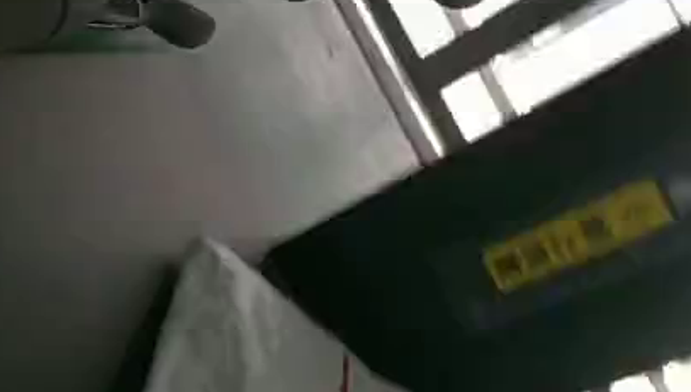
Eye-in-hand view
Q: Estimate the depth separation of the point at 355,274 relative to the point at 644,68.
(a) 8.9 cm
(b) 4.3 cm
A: (a) 8.9 cm
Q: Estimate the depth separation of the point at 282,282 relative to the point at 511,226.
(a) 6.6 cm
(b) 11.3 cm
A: (a) 6.6 cm
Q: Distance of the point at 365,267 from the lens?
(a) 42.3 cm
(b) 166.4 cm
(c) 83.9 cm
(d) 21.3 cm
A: (a) 42.3 cm
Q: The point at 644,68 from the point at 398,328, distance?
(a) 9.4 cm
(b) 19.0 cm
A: (b) 19.0 cm
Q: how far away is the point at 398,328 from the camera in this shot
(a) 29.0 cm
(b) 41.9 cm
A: (b) 41.9 cm
